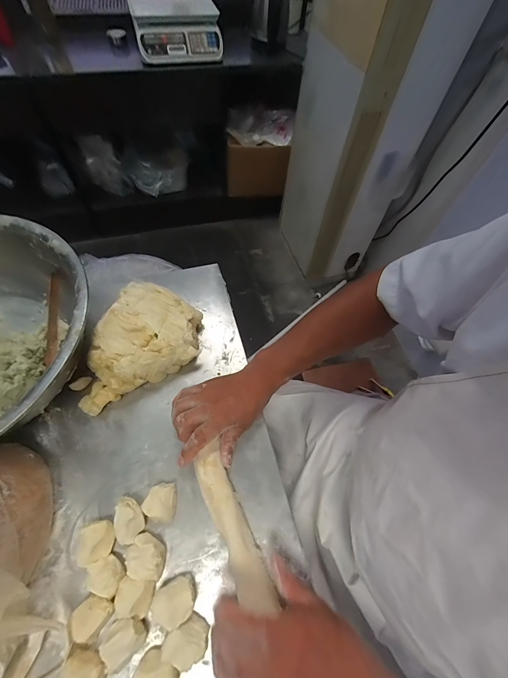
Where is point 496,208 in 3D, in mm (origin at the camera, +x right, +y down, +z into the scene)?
(993, -533, 1212)

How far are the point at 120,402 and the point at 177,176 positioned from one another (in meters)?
1.575

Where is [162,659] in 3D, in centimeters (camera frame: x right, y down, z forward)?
(-9.6, 33.9, 31.2)

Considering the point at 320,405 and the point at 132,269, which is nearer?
the point at 320,405

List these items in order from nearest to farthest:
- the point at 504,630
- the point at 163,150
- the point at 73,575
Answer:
the point at 504,630 < the point at 73,575 < the point at 163,150

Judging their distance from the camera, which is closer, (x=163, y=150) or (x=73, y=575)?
(x=73, y=575)

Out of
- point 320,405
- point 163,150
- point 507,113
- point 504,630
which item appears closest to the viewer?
point 504,630

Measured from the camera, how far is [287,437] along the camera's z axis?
1.873 feet

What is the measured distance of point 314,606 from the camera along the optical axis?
0.312 metres

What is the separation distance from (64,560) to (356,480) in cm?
38.1

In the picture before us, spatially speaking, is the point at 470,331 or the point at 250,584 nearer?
the point at 470,331

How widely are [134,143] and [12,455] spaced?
5.798 feet

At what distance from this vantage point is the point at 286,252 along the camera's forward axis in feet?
6.094

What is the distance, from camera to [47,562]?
0.366 metres

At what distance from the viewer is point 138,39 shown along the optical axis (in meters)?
1.200

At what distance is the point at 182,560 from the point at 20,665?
0.176 meters

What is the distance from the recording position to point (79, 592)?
0.354 meters

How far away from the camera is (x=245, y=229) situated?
5.698 ft

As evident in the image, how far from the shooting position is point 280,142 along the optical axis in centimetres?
161.2

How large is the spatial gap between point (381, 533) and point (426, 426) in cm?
13.0

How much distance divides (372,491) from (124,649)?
31.6 centimetres

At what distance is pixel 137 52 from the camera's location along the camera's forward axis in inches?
49.57

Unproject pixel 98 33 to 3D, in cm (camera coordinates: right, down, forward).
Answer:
(-67.3, -131.9, 127.7)
